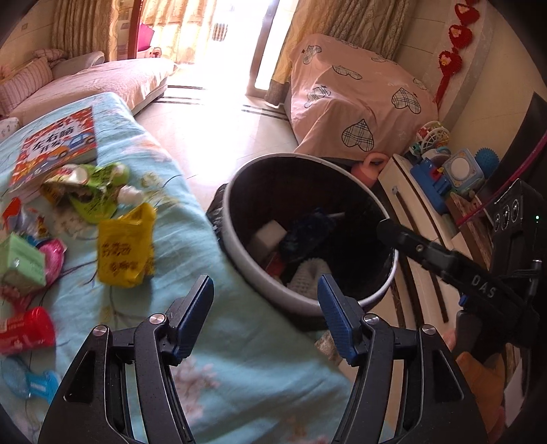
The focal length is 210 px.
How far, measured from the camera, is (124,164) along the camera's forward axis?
208mm

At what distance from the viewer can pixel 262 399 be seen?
107 mm

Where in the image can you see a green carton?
(21, 263)

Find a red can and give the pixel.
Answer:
(24,330)

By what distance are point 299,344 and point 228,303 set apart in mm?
64

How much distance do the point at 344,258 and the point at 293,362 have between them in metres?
0.19

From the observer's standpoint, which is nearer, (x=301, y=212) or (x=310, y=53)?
(x=301, y=212)

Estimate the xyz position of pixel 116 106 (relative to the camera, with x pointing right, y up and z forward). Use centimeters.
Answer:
(-31.3, 25.2, 31.5)

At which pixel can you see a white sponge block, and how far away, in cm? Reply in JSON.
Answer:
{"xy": [270, 234], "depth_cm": 30.1}

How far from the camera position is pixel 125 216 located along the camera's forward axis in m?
0.14

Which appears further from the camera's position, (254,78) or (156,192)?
(254,78)

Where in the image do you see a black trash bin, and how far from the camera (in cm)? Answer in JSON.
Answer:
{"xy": [236, 246], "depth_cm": 16.4}

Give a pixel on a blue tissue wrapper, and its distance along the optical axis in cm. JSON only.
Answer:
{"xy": [311, 232], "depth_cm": 30.0}

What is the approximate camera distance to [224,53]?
7.459ft

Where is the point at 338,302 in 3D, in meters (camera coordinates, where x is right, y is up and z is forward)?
(0.035, -0.036, 0.088)

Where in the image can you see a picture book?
[56, 143]

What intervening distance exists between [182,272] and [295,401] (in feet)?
0.43

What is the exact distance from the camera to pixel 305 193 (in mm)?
291

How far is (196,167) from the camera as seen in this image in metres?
1.00

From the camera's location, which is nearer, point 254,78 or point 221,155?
point 221,155

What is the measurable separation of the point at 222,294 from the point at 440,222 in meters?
0.97

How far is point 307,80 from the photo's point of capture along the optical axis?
1155 mm

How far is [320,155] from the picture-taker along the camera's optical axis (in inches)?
42.10
